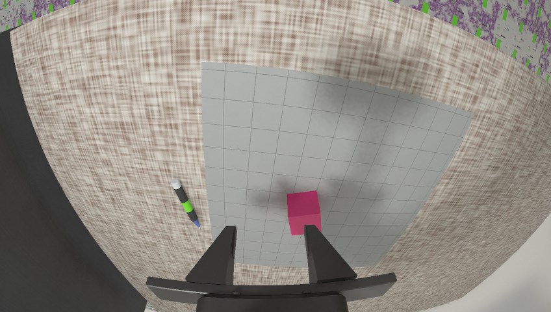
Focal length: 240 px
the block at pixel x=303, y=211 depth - 26.9 centimetres
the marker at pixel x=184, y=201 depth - 29.4 centimetres
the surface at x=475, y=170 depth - 27.7 centimetres
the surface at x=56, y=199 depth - 35.8 centimetres
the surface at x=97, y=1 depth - 15.3 centimetres
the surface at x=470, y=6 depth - 75.8 centimetres
